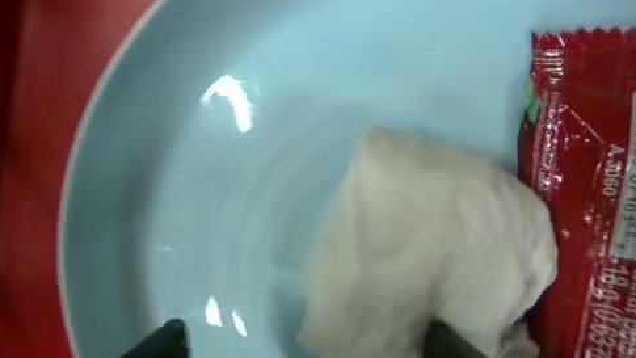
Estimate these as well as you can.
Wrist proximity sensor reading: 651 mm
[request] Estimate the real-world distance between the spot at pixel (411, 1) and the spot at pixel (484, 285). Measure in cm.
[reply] 6
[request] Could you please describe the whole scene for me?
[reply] A pale blue, shiny plate is seen close up against a red surface. A crumpled off-white item is on the plate, with a red printed packet beside it at the right. Two dark, blurry tips, probably the gripper's, show at the bottom edge.
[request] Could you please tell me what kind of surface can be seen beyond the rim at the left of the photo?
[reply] A plain red surface.
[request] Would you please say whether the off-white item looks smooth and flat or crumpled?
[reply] The off-white item looks crumpled.
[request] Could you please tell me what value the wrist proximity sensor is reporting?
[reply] The wrist proximity sensor is reporting 651 mm.
